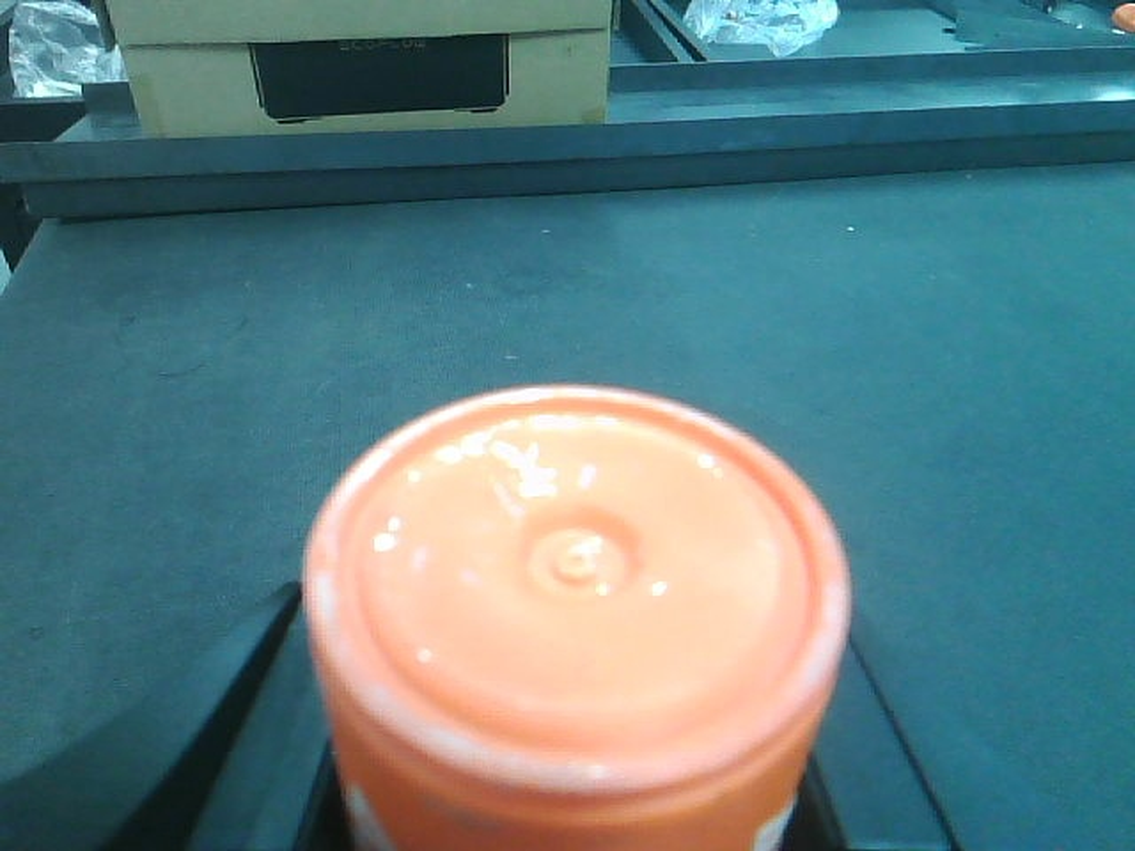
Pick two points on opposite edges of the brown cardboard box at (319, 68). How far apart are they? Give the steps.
True size ≈ 45.0 cm
Endpoints: (128, 68), (607, 68)
Apparent size = 607 − 128 = 479 px
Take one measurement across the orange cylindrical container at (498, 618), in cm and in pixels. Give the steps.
True size ≈ 4.9 cm
Endpoints: (309, 618), (848, 618)
Apparent size = 848 − 309 = 539 px
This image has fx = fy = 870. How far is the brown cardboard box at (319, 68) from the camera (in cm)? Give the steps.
Depth = focal length × true size / apparent size = 870 × 45.0 / 479 = 81.7 cm
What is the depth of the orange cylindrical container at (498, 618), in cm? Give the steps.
Depth = focal length × true size / apparent size = 870 × 4.9 / 539 = 7.9 cm
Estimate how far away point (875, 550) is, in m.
0.560
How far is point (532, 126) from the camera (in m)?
0.880
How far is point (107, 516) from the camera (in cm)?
56.3
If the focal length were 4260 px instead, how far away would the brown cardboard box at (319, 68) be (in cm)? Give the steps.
Depth = focal length × true size / apparent size = 4260 × 45.0 / 479 = 400.2 cm
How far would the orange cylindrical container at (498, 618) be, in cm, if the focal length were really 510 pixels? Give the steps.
Depth = focal length × true size / apparent size = 510 × 4.9 / 539 = 4.6 cm
